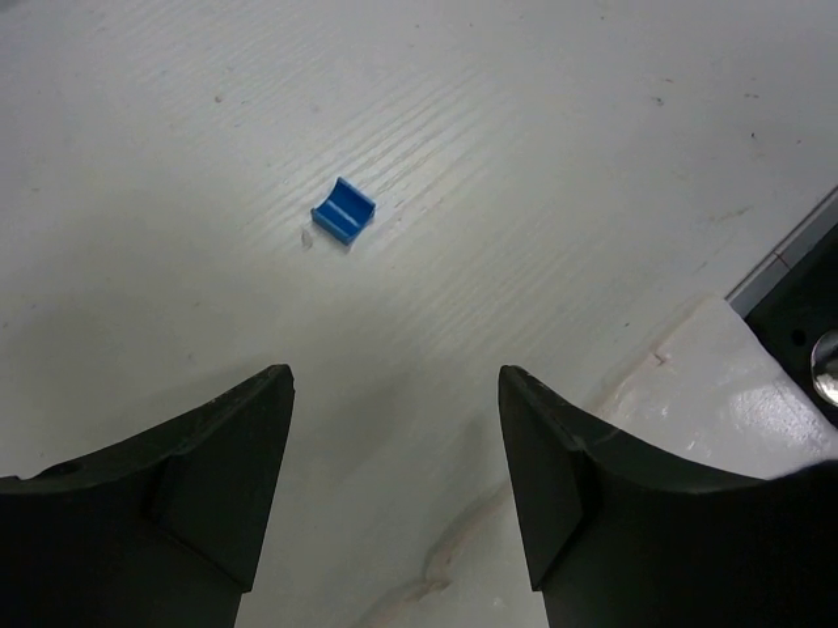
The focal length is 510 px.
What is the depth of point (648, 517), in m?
0.056
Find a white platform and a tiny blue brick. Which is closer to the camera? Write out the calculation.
White platform: at (580, 166), depth ≈ 19.5 cm
Tiny blue brick: at (347, 209), depth ≈ 17.5 cm
Compare the depths: 17.5 < 19.5
Answer: tiny blue brick
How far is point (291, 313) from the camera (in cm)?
17.3
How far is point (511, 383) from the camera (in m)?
0.134
